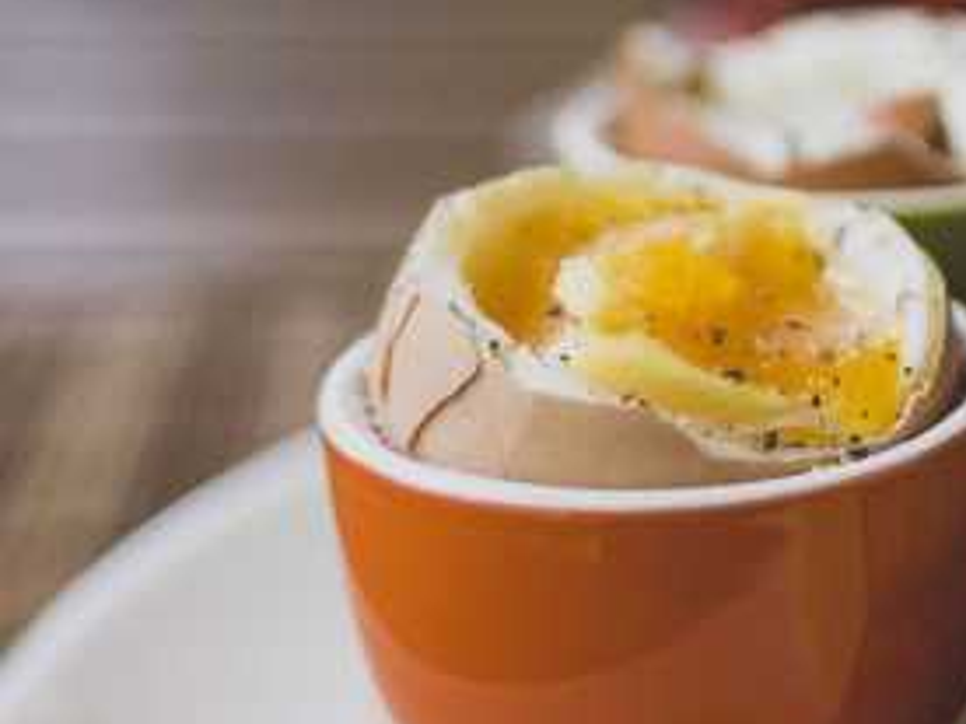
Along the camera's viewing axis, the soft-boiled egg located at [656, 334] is 22.8 centimetres out.
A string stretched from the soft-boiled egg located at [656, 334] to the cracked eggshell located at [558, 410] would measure 1.2 centimetres.
